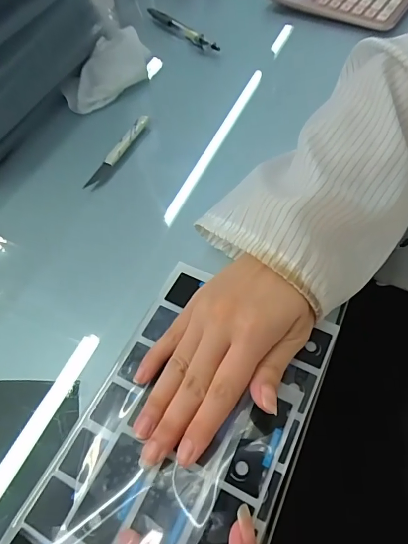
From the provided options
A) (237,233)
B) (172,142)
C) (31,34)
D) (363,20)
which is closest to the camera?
(237,233)

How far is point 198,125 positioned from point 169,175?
0.253 meters

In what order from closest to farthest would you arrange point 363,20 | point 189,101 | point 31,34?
point 31,34, point 363,20, point 189,101

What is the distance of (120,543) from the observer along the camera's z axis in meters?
0.224

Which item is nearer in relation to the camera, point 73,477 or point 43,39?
point 73,477

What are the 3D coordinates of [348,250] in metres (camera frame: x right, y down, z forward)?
(0.100, -0.015, 0.275)

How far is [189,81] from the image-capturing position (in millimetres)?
906

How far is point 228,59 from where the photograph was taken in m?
0.878

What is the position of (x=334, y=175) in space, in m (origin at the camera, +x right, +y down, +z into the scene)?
(0.091, -0.067, 0.275)

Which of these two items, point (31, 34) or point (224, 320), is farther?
point (31, 34)

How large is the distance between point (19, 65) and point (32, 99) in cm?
3.2

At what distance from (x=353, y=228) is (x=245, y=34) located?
2.305 ft

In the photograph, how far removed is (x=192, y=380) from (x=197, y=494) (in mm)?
67

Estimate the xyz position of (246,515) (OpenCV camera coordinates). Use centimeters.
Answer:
(2.3, 13.5, 21.9)

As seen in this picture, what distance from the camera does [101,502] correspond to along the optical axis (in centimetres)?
23.5

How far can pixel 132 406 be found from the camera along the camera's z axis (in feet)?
0.867

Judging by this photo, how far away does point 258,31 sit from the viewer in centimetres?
81.4

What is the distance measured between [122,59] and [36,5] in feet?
0.332

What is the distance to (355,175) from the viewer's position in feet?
0.904

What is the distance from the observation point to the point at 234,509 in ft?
0.750

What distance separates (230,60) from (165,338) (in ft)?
2.645

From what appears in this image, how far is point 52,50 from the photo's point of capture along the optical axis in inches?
17.38

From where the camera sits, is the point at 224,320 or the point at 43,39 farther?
the point at 43,39
